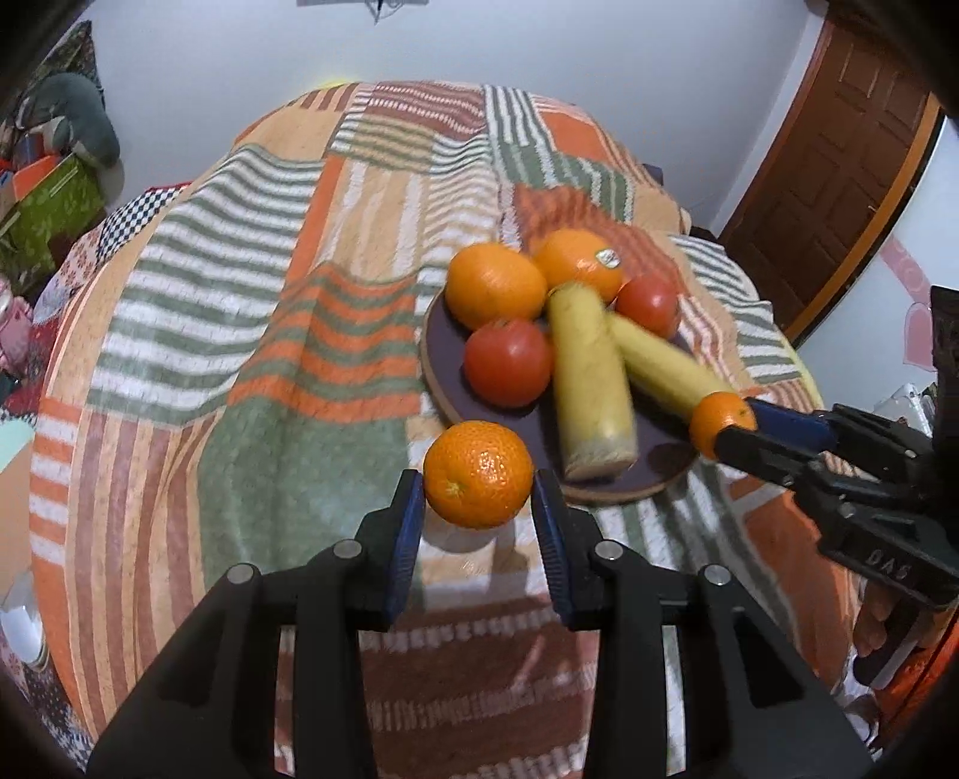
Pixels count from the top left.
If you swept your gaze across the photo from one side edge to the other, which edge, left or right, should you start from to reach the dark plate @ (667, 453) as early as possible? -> Right.
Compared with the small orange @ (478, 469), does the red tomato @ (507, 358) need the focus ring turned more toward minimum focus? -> No.
